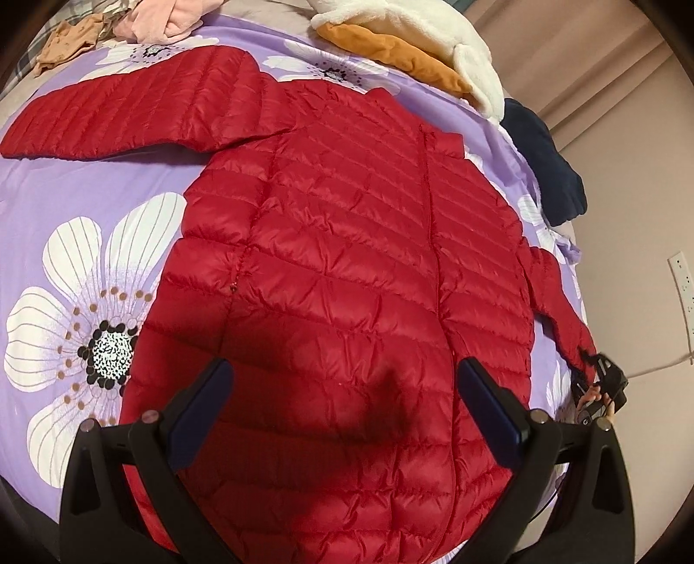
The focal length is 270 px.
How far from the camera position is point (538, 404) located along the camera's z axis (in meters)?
0.273

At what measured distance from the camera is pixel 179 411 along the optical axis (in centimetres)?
6.7

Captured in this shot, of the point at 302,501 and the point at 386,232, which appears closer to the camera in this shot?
the point at 302,501

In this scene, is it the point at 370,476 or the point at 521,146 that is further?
the point at 521,146

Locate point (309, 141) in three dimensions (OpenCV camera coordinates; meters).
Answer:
(-0.037, -0.131, 0.212)

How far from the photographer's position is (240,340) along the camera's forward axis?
0.133 metres

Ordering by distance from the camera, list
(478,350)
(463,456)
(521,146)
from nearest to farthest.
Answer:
(463,456)
(478,350)
(521,146)

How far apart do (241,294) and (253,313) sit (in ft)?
0.043

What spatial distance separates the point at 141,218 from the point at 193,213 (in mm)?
52

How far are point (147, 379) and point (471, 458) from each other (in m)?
0.215

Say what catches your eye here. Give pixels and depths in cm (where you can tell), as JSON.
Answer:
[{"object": "socket", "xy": [682, 277]}, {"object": "red quilted puffer jacket", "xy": [347, 269], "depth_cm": 17.5}, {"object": "navy garment", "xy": [546, 169], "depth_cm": 42.9}, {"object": "purple flowered bedspread", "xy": [78, 242]}]

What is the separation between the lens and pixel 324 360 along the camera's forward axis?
14.5 cm

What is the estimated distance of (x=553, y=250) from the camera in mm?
472

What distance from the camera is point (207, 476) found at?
0.096 meters

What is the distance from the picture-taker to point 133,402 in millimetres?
94

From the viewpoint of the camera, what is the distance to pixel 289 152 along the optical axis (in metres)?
0.197

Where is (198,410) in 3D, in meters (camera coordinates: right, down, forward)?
(-0.053, 0.042, 0.076)

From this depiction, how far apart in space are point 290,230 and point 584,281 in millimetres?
1167
